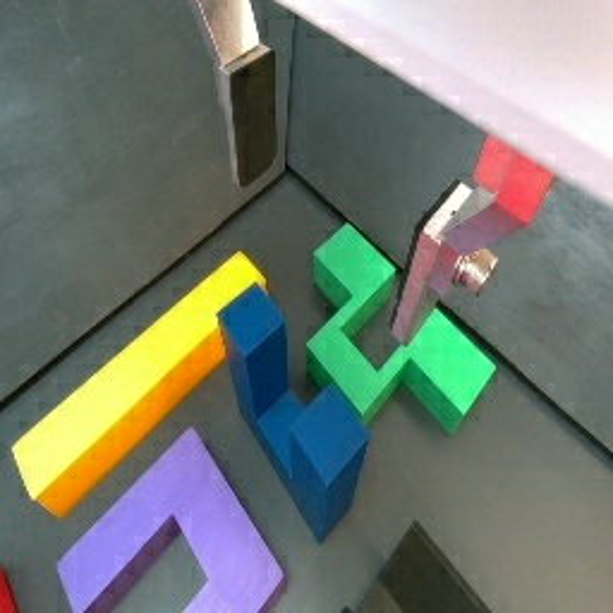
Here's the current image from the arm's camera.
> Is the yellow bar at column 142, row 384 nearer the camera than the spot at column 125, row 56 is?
Yep.
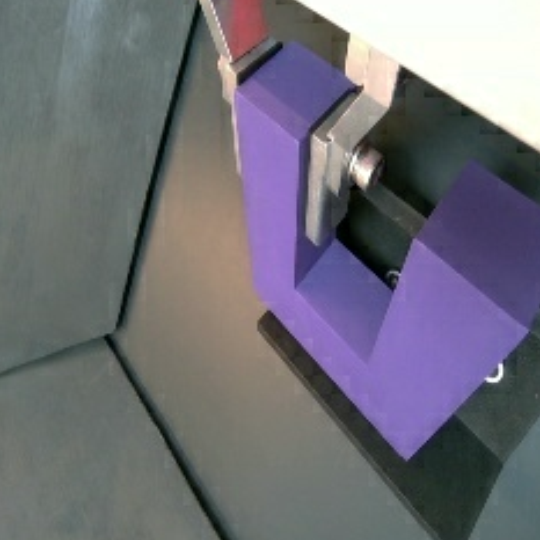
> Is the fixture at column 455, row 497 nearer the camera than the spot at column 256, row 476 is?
Yep.
